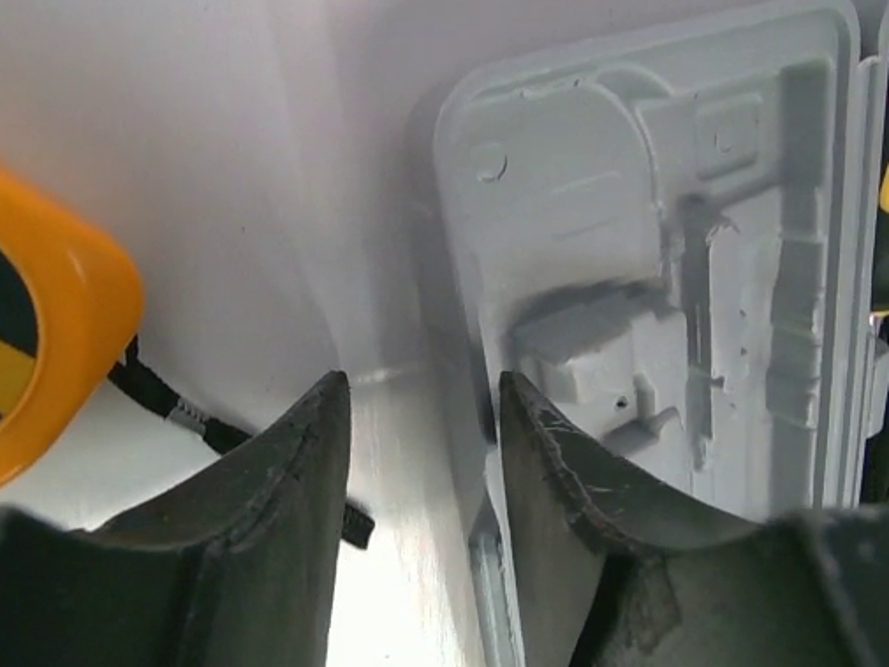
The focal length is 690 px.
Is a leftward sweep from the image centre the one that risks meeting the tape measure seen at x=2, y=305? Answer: Yes
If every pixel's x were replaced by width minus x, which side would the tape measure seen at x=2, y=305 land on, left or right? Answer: Right
